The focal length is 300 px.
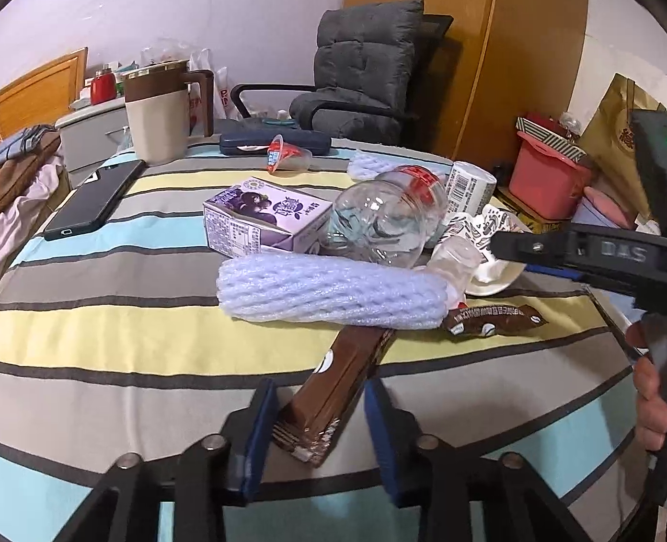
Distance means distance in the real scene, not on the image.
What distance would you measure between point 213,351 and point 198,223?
12.3cm

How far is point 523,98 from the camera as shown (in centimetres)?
61.2

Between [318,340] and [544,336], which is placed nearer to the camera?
[318,340]

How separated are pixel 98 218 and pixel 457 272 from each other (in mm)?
293

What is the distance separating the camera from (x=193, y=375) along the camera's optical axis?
0.118 m

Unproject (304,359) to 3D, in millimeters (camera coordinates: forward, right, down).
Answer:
(136, -14, 42)

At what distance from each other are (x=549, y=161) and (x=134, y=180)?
91.3 cm

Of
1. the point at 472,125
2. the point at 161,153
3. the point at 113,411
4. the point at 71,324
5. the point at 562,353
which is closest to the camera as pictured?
the point at 113,411

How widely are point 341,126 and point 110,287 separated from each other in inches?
20.98

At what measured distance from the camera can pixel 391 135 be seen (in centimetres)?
60.1

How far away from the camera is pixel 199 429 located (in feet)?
0.326

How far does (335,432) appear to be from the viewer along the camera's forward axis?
0.356 ft

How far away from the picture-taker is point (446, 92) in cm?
62.3

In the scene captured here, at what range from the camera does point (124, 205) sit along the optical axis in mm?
229

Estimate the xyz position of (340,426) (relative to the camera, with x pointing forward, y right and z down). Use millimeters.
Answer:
(111, 3, 65)

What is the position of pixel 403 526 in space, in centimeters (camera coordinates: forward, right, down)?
(7.8, 2.9, 9.6)

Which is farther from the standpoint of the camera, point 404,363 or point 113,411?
point 404,363

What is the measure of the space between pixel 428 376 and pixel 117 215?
10.98 inches

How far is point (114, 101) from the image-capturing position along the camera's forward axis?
1.733ft

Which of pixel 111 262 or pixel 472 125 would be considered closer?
pixel 111 262

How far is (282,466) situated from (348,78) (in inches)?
30.71

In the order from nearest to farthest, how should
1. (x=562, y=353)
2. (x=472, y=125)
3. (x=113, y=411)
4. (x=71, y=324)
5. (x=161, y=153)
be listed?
(x=113, y=411), (x=71, y=324), (x=562, y=353), (x=161, y=153), (x=472, y=125)

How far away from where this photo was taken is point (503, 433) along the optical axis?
11.4cm
